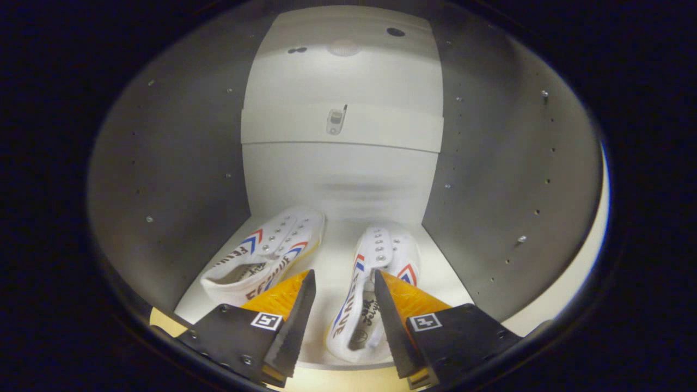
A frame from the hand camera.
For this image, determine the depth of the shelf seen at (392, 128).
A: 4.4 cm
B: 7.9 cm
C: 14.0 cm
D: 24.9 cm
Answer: D
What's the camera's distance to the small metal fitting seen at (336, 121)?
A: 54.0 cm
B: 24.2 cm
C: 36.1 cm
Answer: B
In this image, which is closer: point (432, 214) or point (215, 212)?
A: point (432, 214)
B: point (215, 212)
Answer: B
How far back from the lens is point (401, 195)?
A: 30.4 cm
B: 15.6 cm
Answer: A
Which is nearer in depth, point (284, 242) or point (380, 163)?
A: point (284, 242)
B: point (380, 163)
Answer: A
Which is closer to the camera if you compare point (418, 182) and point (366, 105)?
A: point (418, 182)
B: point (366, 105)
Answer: B
